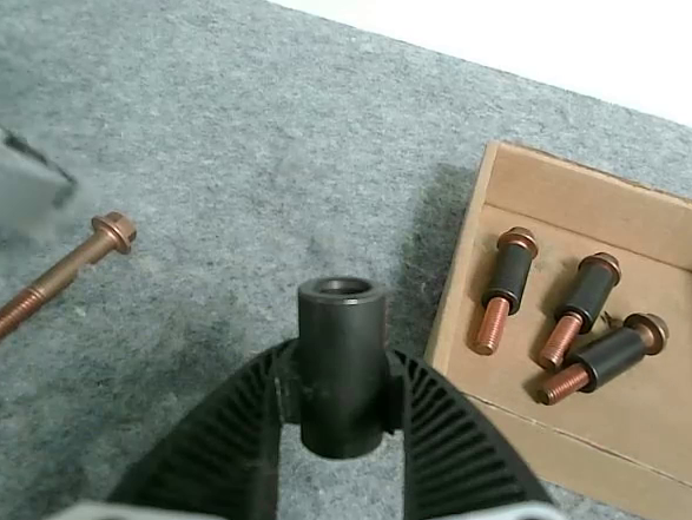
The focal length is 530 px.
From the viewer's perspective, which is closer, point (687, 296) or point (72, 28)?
point (687, 296)

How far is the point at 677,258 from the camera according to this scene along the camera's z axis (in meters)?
0.28

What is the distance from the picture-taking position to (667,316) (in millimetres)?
260

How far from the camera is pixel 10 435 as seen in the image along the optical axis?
182 millimetres

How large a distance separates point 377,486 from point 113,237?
14.8 cm

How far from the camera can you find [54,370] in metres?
0.20

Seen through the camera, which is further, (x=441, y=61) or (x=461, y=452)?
(x=441, y=61)

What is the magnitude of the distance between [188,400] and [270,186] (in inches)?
4.90

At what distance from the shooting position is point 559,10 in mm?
374

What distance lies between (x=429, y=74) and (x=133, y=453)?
318 mm

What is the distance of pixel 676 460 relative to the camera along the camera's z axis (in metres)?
0.21

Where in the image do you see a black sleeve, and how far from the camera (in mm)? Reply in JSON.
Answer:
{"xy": [340, 326], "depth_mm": 108}

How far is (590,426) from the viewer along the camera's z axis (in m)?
0.21

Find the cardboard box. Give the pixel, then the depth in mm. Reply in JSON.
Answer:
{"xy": [640, 214], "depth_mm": 271}

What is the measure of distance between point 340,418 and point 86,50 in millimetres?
327

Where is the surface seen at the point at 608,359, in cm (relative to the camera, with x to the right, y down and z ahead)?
(11.0, 4.2, 21.9)

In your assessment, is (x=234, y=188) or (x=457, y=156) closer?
(x=234, y=188)

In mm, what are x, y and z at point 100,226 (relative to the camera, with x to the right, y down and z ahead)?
(-104, -14, 233)

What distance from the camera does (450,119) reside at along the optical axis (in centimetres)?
35.4
